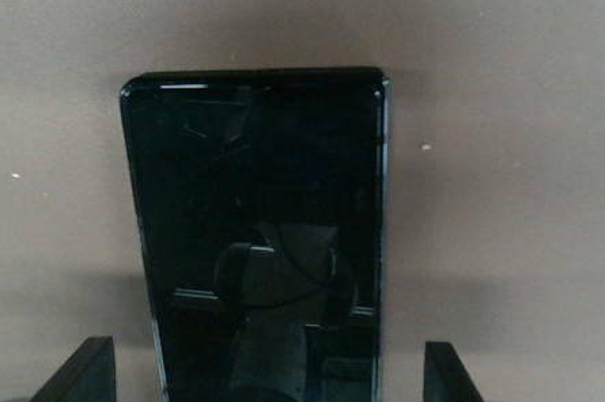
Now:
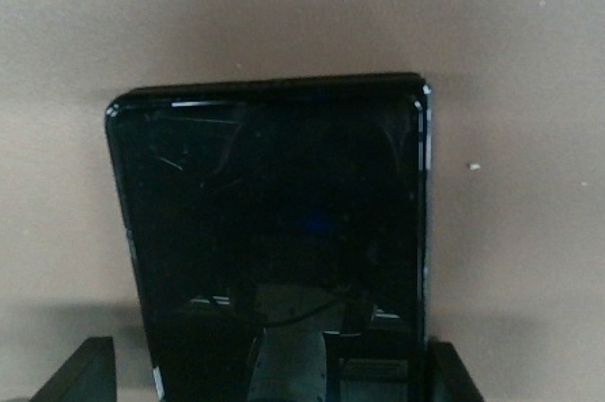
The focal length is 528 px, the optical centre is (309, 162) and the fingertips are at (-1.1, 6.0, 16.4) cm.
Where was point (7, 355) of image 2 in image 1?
[23, 318]
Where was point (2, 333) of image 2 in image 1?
[19, 289]
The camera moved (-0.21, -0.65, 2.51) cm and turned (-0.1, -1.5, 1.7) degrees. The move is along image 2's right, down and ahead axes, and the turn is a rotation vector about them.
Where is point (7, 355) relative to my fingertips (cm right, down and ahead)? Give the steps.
In image 1: (23, 318)
Lens distortion: small
With the camera's turn undone = (23, 318) rotated by (0.1, 1.5, -1.7) degrees = (45, 323)
Shift in x = 45 - 7 = 38 px
Pixels from centre = 45 - 309 = -264 px
Depth = (focal length * move right - pixels from centre * move ahead) / shift = (528 * (-0.21) - (-264) * 2.51) / 38 = (-110.88 - (-662.64)) / 38 = 551.76 / 38 = 14.5 cm
Right of the camera = (x - centre x) * depth / focal length = (7 - 309) * 14.5 / 528 = -8.3 cm
Down from the camera = (y - centre y) * depth / focal length = (355 - 162) * 14.5 / 528 = 5.3 cm
Offset = (right, down, depth) - fingertips = (-8.3, 5.3, 14.5) - (-1.1, 6.0, 16.4) = (-7.2, -0.7, -1.9) cm
Between the fingers? no
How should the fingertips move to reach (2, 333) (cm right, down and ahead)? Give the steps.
In image 1: (19, 289)
Lens distortion: small
With the camera's turn undone = (19, 289) rotated by (0.1, 1.5, -1.7) degrees = (41, 295)
Shift in x = 41 - 2 = 39 px
Pixels from centre = 41 - 309 = -268 px
Depth = (focal length * move right - pixels from centre * move ahead) / shift = (528 * (-0.21) - (-268) * 2.51) / 39 = (-110.88 - (-672.68)) / 39 = 561.8 / 39 = 14.4 cm
Right of the camera = (x - centre x) * depth / focal length = (2 - 309) * 14.4 / 528 = -8.4 cm
Down from the camera = (y - centre y) * depth / focal length = (333 - 162) * 14.4 / 528 = 4.7 cm
Offset = (right, down, depth) - fingertips = (-8.4, 4.7, 14.4) - (-1.1, 6.0, 16.4) = (-7.3, -1.3, -2.0) cm
Between the fingers? no
